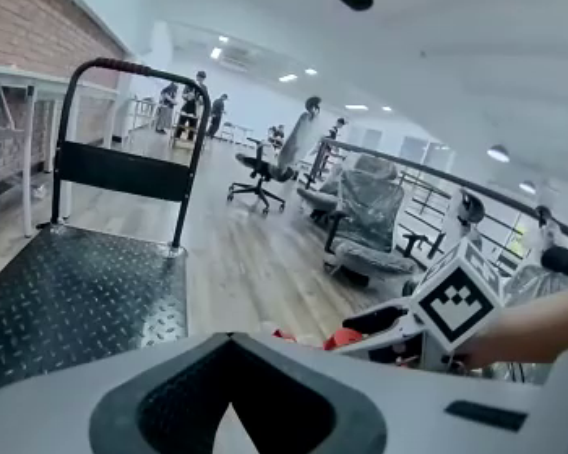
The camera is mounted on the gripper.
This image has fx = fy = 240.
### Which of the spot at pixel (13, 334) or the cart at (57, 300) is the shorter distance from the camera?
The spot at pixel (13, 334), it seems.

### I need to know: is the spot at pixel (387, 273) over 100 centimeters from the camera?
Yes.

